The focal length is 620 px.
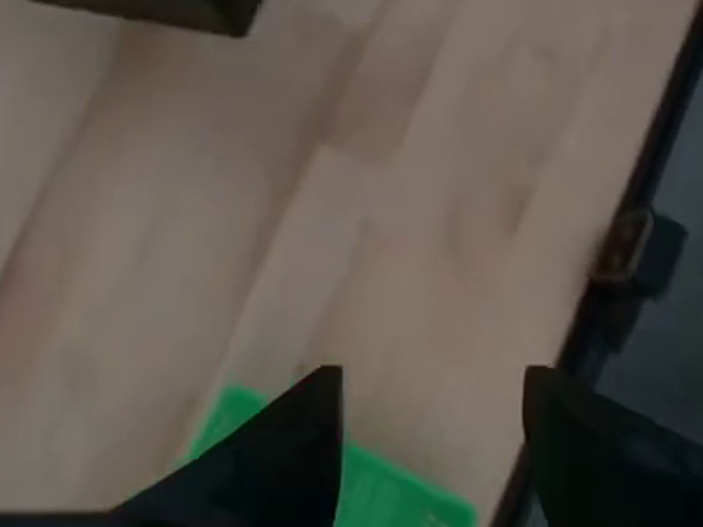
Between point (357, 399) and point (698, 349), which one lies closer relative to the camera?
point (357, 399)

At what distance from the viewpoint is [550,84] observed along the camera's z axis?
1.356ft

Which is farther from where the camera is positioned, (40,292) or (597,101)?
(597,101)

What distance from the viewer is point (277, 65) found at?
39.9 cm

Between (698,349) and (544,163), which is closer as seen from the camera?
(544,163)

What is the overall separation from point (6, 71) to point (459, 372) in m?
0.333

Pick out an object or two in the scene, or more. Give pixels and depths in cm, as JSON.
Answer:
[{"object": "green basket", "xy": [381, 524], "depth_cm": 37.2}]

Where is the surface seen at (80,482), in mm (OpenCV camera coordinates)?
(-159, 129, 363)

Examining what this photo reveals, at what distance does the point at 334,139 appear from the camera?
1.302 feet

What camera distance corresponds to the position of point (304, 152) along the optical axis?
1.294 ft

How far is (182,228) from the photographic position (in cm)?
38.3

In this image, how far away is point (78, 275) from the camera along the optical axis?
0.375 meters

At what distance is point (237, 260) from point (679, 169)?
4.024ft

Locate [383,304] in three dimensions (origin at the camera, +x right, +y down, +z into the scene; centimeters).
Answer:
(2.1, 2.6, 38.9)

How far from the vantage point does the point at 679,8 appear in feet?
1.400

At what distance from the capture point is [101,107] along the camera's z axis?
1.270 ft

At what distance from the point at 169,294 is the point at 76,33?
171 millimetres

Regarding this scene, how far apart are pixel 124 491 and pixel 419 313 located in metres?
0.208
